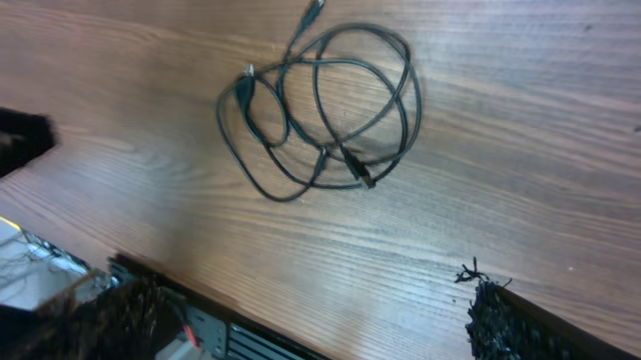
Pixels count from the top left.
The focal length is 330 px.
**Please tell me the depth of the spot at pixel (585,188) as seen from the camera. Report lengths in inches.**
Approximately 10.1 inches

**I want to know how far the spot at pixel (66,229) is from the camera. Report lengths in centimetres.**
Approximately 59.9 centimetres

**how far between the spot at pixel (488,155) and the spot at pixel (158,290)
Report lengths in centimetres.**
Approximately 46.9 centimetres

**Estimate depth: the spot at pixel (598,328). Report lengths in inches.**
Approximately 11.1 inches

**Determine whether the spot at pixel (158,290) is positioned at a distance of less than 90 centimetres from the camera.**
Yes

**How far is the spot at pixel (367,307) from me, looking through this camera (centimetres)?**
Approximately 37.5 centimetres

